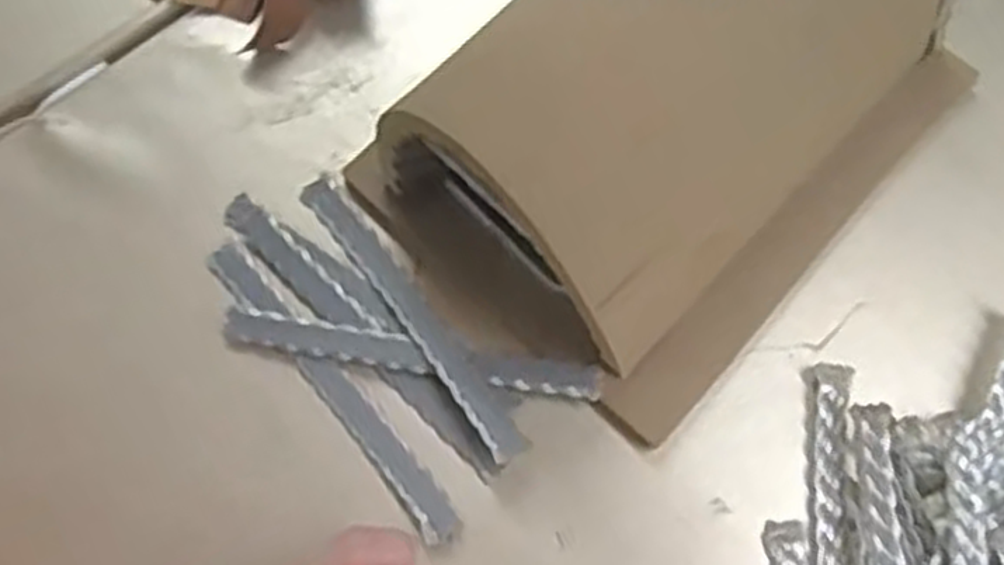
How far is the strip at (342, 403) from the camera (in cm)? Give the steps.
Endpoints: (215, 251), (454, 540)
Real size ≈ 13.4 cm
Size in the image = sqrt((454 - 215)^2 + (540 - 251)^2) = 375 px
Focal length ≈ 1030 px
Depth = focal length * real size / size in the image = 1030 * 13.4 / 375 = 36.8 cm
